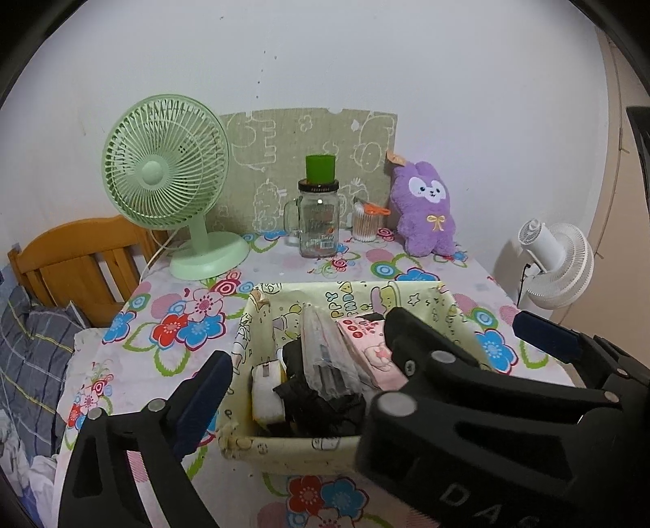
### How far does the camera sit from the point at (346, 130)? [centimetres] Tell me briefly.
It's about 46.4 cm away.

### Depth estimate for the point at (532, 200), please. [centimetres] Tell me briefly.
That's 59.5 cm.

### Measure the point at (346, 130) to the point at (532, 200), straight line. [centimetres] Tell me briefly.
It comes to 66.4 cm.

### Looking at this photo, what's the depth of the point at (348, 148)? [centimetres] Tell me briefly.
Somewhere near 48.9 cm.

### The point at (269, 342) — depth? [centimetres] Tell me briefly.
I'd say 24.3 cm.

### From the camera, how far is the point at (506, 117)? [centimetres] Tell me briefly.
I'd say 43.9 cm.

### Measure the point at (269, 342) to the point at (348, 148), straight line. [centimetres] Tell me briefly.
It's about 44.4 cm.

### How much distance separates the camera from the point at (367, 110)? [centimetres] Tell me briefly.
Approximately 43.9 cm.

